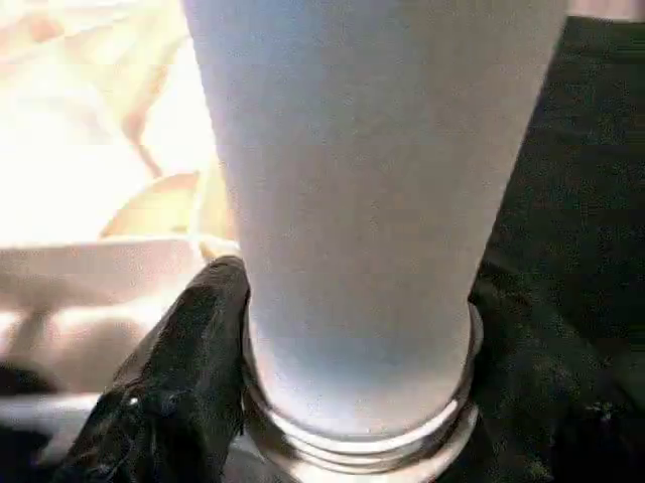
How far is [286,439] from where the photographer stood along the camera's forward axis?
8.0 centimetres

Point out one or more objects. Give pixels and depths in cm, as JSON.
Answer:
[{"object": "ringed socket", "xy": [363, 443], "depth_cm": 7.8}]

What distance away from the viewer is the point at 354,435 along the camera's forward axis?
0.078 metres

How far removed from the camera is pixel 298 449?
0.262 feet

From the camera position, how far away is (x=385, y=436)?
0.256 feet

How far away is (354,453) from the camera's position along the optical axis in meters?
0.078

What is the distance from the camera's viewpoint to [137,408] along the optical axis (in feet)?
0.184

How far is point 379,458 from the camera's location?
7.9 centimetres

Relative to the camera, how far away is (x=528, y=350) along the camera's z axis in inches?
2.79
